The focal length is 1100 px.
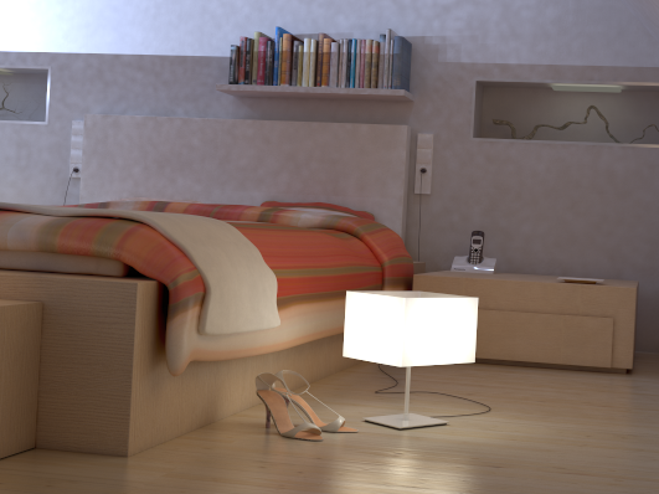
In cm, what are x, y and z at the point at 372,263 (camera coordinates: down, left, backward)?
(6, -16, -404)

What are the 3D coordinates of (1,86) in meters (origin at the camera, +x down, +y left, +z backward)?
(-0.88, 1.77, -6.20)

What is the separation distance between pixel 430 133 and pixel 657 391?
78.8 inches

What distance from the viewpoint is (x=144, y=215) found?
2.54 meters

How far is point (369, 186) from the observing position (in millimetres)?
5196

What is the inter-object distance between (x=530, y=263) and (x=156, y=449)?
2994 mm

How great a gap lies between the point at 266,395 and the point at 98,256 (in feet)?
1.79

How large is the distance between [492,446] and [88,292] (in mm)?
977

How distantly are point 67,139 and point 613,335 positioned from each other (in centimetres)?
306

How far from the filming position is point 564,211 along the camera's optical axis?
5.03 m

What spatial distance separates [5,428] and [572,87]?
354 centimetres

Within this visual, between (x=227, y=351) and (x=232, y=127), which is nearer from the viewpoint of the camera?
(x=227, y=351)

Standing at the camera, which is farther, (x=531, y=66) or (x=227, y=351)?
(x=531, y=66)

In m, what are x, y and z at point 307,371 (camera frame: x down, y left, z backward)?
(0.39, 0.07, -3.45)

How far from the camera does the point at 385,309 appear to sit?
8.91 feet

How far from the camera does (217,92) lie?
5.52m

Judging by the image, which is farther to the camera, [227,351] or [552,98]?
[552,98]

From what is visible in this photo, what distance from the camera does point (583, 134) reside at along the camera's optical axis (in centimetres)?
530

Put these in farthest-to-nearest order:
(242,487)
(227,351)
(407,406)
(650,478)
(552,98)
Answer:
(552,98) → (407,406) → (227,351) → (650,478) → (242,487)

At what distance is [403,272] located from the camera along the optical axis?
430cm

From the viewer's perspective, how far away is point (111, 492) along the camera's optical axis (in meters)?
2.02

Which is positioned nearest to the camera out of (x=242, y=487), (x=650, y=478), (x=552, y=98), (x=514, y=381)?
(x=242, y=487)

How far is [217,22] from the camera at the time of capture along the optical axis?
552 cm
